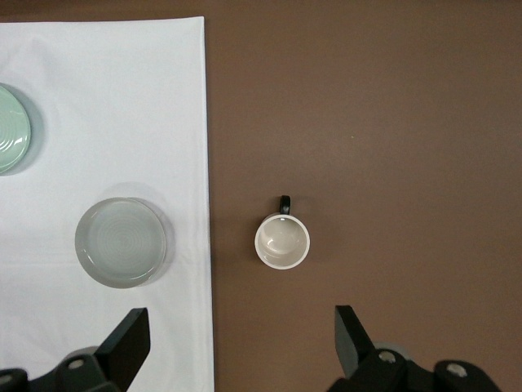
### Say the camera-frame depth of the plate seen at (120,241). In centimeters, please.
63.7 centimeters

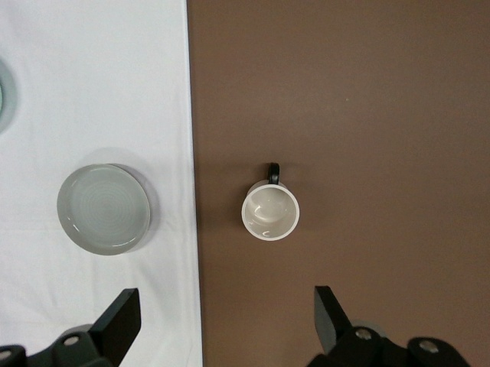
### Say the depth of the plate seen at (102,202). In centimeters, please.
58.1 centimeters

